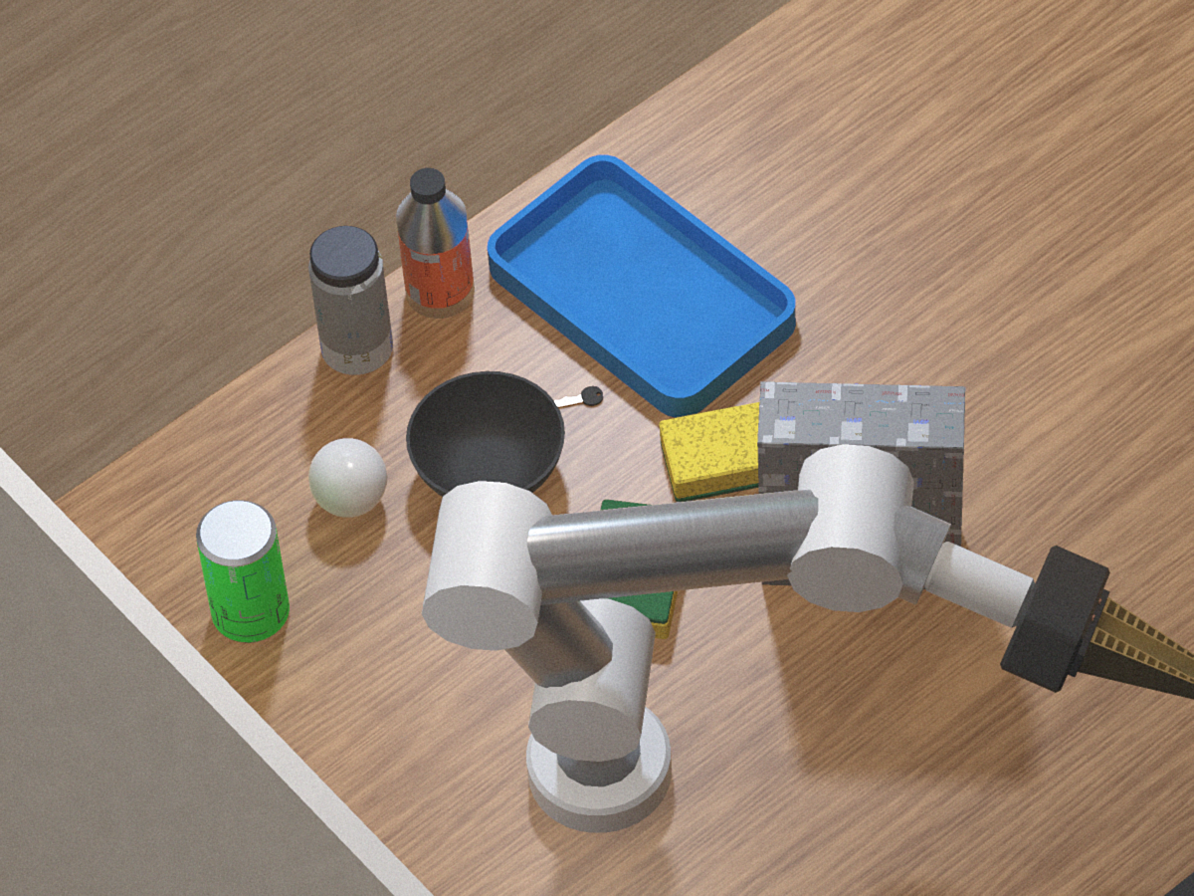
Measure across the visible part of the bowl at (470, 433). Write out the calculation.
Real span ≈ 13.5 cm
Edge pixels: (406, 436), (565, 429)
Apparent span = sqrt((565 - 406)^2 + (436 - 429)^2) = 159 px
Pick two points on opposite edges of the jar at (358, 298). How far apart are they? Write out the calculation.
Real span ≈ 6.2 cm
Edge pixels: (314, 305), (386, 295)
Apparent span = sqrt((386 - 314)^2 + (305 - 295)^2) = 73 px
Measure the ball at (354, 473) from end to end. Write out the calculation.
Real span ≈ 6.5 cm
Edge pixels: (312, 495), (382, 460)
Apparent span = sqrt((382 - 312)^2 + (495 - 460)^2) = 78 px
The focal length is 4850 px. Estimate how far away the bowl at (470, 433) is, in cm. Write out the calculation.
Distance from the camera = focal length * real span / apparent span = 4850 * 13.5 / 159 = 411.8 cm
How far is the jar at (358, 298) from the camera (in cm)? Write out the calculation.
Distance from the camera = focal length * real span / apparent span = 4850 * 6.2 / 73 = 411.9 cm
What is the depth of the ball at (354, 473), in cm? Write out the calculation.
Distance from the camera = focal length * real span / apparent span = 4850 * 6.5 / 78 = 404.2 cm
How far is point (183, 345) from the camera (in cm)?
541.6
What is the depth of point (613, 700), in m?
3.79
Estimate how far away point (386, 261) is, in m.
5.47
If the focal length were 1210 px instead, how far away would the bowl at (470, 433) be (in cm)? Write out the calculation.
Distance from the camera = focal length * real span / apparent span = 1210 * 13.5 / 159 = 102.7 cm
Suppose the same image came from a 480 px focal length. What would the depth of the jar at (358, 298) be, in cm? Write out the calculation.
Distance from the camera = focal length * real span / apparent span = 480 * 6.2 / 73 = 40.8 cm
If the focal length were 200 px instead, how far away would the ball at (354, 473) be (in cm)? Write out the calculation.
Distance from the camera = focal length * real span / apparent span = 200 * 6.5 / 78 = 16.7 cm
